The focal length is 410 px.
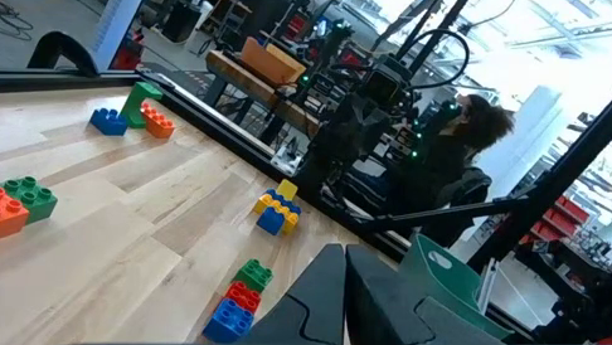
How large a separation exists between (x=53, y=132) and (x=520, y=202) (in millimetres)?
746

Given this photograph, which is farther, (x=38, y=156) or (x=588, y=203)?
(x=588, y=203)

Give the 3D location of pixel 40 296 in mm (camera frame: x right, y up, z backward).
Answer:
(-179, -84, -271)

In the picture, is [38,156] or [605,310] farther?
[605,310]

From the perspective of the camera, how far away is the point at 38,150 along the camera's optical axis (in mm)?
410

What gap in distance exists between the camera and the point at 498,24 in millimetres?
4921

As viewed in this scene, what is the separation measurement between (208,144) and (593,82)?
5299 mm

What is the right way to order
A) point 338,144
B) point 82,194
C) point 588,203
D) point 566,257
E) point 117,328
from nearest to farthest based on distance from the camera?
point 117,328 → point 82,194 → point 338,144 → point 566,257 → point 588,203

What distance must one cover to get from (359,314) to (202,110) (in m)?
0.79

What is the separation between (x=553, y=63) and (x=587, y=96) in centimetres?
63.5

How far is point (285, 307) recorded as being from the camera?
6.8cm

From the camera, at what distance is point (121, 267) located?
0.34m

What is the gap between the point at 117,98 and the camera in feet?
2.14

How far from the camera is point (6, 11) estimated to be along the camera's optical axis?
319.6 cm

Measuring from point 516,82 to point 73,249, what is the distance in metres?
5.58

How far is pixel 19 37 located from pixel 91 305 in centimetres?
346.9

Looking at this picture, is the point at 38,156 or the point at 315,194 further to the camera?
the point at 315,194

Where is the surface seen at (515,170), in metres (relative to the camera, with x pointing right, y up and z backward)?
(2.445, 0.019, -4.712)

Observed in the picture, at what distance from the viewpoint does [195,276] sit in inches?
15.33

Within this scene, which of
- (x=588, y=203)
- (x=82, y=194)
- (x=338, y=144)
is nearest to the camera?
(x=82, y=194)

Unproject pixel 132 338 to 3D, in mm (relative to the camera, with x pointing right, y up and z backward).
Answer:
(-124, -119, -286)

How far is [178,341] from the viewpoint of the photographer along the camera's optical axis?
307 mm

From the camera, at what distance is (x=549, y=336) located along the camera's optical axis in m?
0.83
